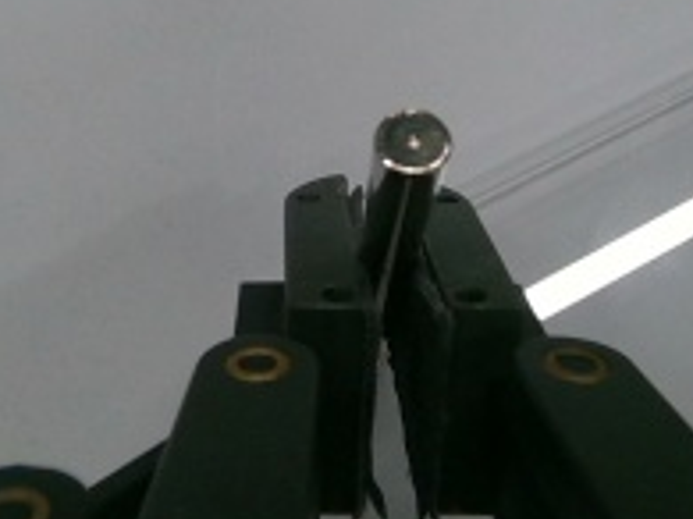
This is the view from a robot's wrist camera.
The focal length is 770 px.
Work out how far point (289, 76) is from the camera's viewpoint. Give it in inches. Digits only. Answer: 6.5
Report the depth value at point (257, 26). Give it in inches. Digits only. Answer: 6.7
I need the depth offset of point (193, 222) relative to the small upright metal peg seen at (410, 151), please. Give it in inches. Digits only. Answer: 2.5
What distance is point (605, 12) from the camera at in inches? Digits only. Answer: 7.7
